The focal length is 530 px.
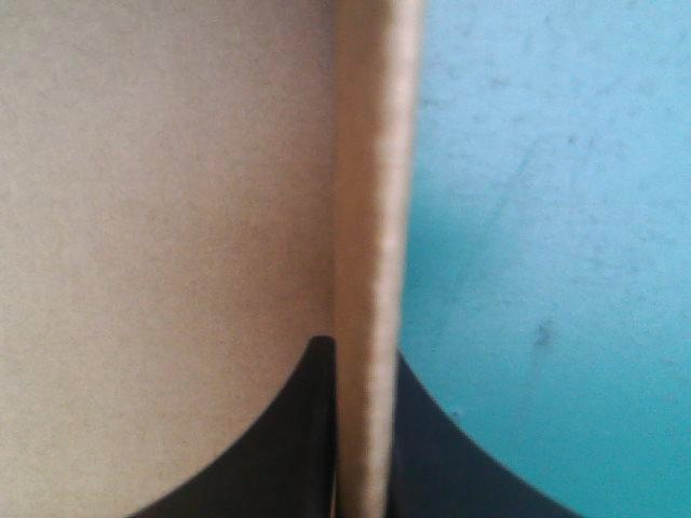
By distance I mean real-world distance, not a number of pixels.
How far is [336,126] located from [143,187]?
0.190ft

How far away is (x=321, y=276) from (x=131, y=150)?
0.212ft

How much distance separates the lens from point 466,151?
0.151m

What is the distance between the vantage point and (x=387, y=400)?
8.9 cm

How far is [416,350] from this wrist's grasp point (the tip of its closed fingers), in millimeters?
48

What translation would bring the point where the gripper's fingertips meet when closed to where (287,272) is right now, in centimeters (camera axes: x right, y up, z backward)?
(-1.8, 2.1, -3.6)

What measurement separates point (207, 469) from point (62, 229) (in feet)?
0.363

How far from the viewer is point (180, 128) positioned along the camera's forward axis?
15.0cm

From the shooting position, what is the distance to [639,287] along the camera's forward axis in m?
0.161

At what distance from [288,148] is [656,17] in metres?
0.104

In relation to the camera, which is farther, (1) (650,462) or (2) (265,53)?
(1) (650,462)

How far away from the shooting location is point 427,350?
16.5cm

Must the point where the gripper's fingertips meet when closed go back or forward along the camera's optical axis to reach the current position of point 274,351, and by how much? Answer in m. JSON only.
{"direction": "forward", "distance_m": 0.042}

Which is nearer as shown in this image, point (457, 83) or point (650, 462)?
point (457, 83)

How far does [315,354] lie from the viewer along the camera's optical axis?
107 mm

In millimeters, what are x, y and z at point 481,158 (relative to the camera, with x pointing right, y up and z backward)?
(39, 22, -152)

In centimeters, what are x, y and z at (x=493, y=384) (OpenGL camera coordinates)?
(4.7, -4.7, -16.8)

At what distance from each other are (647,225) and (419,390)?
10.2cm

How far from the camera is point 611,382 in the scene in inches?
6.61

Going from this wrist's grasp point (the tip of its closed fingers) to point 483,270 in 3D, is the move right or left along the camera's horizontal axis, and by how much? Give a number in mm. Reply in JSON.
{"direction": "right", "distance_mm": 40}

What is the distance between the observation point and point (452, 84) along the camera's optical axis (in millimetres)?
147

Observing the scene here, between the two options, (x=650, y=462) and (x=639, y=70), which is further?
(x=650, y=462)

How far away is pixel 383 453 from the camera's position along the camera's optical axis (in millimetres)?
76

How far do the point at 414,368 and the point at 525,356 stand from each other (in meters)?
0.034

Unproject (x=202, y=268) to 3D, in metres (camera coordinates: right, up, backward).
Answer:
(-0.042, -0.010, -0.158)
